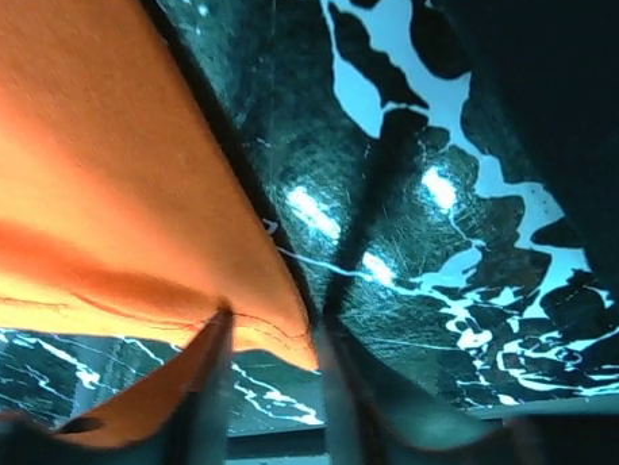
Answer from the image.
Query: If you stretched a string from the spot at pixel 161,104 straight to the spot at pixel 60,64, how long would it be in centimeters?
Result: 1.6
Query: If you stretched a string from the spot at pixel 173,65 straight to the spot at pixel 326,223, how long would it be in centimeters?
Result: 4.6
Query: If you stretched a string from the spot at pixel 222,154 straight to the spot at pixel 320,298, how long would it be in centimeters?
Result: 5.5
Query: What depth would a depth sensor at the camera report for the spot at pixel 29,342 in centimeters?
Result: 19.1
